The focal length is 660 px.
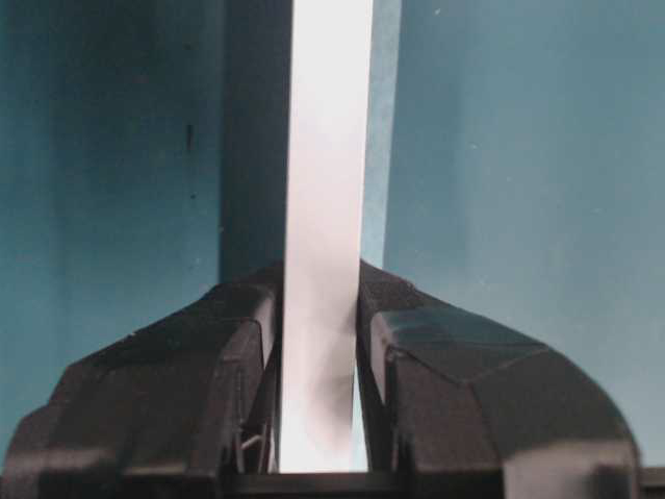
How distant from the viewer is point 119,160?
0.17m

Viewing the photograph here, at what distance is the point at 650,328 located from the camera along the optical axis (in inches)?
7.79

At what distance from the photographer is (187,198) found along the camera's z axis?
0.568 ft

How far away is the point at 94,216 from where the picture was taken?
17.4cm

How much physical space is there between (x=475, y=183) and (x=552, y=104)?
3.0 cm

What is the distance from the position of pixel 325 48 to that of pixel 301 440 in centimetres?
7.7

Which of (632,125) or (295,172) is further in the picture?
(632,125)

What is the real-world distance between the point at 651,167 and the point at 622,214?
0.60 inches

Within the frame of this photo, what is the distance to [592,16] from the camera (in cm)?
17.8

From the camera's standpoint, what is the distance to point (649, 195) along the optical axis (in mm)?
190

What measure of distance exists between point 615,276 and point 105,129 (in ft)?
0.49

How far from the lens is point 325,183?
12.5cm

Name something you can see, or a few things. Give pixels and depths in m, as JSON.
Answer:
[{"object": "board", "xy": [327, 208], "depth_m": 0.126}]

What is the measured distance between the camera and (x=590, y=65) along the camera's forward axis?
0.18 metres

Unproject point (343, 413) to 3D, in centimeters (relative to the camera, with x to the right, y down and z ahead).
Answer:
(0.2, 3.3, 13.4)

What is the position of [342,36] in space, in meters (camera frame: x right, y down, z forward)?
(0.002, -0.039, 0.121)

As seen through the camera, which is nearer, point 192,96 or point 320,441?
point 320,441
